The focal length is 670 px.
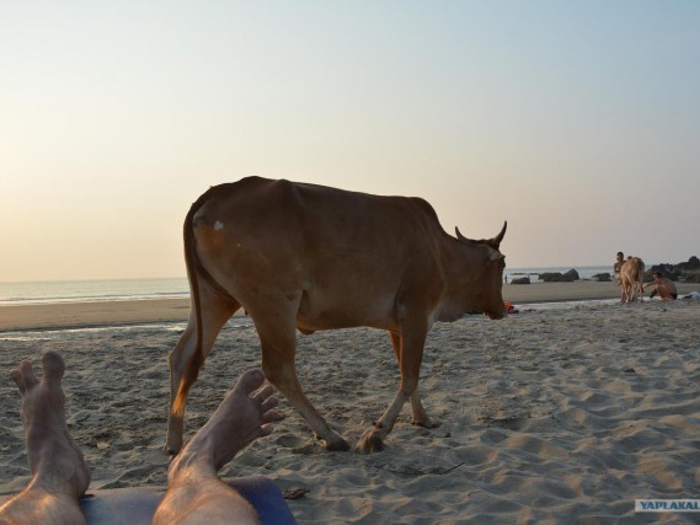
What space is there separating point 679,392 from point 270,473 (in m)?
3.97

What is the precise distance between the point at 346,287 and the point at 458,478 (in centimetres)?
172

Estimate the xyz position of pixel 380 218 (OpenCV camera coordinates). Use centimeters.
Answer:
(25, -36, 545)

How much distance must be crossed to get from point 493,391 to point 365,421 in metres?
1.50

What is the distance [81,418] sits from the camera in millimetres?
5636

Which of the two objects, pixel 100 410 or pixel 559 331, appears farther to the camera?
pixel 559 331

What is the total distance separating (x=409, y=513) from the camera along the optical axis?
134 inches

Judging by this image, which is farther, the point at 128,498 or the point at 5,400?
the point at 5,400

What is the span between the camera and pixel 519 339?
406 inches

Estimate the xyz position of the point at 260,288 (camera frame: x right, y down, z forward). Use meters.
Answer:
(-0.63, 0.18, 4.72)

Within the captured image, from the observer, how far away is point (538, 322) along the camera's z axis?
1335 centimetres

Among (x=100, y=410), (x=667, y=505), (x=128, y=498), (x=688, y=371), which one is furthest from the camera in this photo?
(x=688, y=371)

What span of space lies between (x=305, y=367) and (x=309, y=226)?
3.68 metres

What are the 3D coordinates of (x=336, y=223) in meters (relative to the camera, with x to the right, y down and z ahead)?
(-0.10, -0.30, 5.11)

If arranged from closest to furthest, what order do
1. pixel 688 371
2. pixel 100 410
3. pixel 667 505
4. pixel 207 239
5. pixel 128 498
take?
pixel 128 498 → pixel 667 505 → pixel 207 239 → pixel 100 410 → pixel 688 371

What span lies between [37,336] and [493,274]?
10421 mm

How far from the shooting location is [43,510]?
230 cm

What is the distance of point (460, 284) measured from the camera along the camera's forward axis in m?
6.18

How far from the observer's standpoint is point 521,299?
2405cm

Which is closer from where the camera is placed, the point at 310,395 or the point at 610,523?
the point at 610,523

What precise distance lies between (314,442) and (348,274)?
128 centimetres

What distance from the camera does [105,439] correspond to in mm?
5032

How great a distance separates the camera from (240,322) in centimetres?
1564
